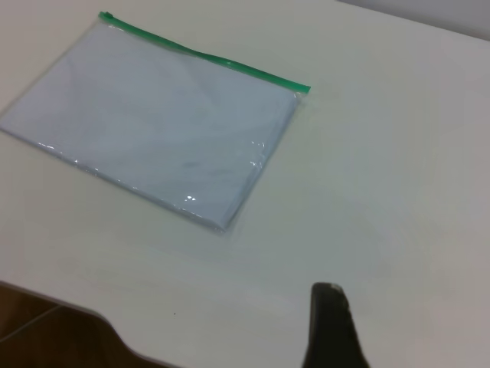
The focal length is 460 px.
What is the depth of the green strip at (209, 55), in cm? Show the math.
True size ≈ 31.6 cm
Opposite edges: (99, 15), (308, 92)
Size in the image = √((308 - 99)² + (92 - 15)²) = 223 px
Depth = focal length × true size / size in the image = 460 × 31.6 / 223 = 65.2 cm
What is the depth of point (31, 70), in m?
0.60
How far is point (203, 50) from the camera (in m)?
0.65
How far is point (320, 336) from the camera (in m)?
0.10
